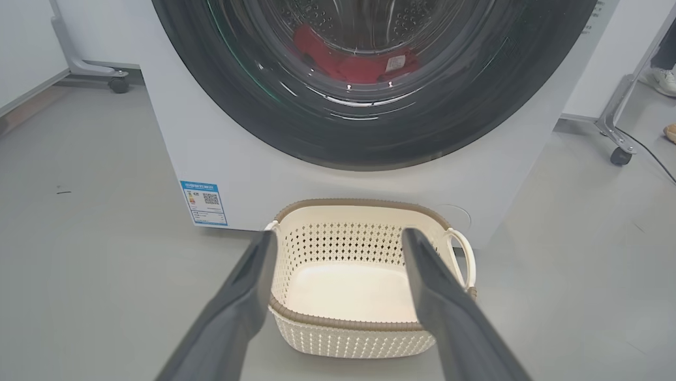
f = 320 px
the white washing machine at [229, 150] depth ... 415 millimeters
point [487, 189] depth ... 443 millimeters
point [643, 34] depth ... 761 millimeters
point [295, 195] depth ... 461 millimeters
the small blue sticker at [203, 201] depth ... 481 millimeters
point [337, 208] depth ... 450 millimeters
